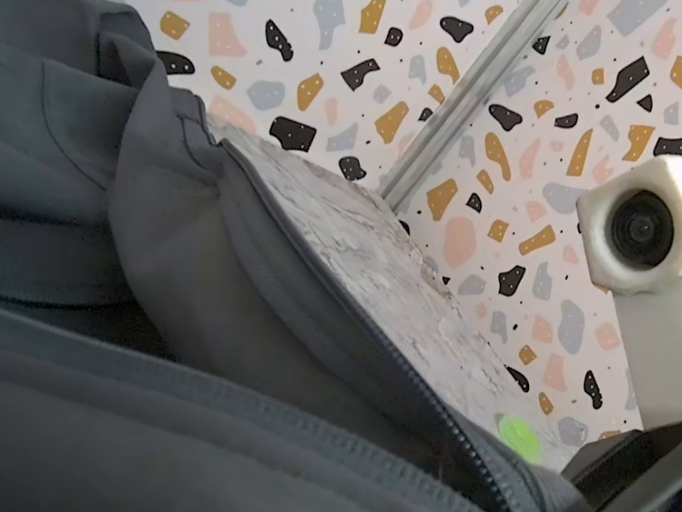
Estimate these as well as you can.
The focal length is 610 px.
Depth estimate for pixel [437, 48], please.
The depth is 30.5in.
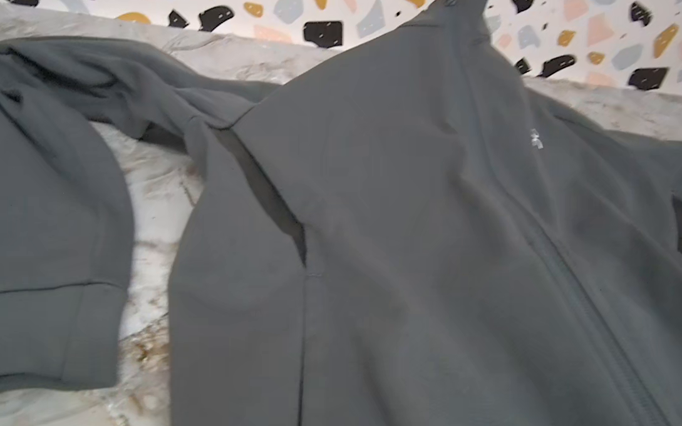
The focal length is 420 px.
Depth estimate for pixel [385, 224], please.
The depth is 11.6in.
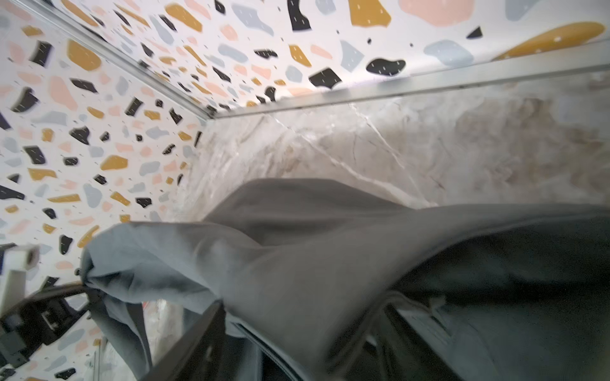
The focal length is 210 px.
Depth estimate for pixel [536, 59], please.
The depth is 7.1in.
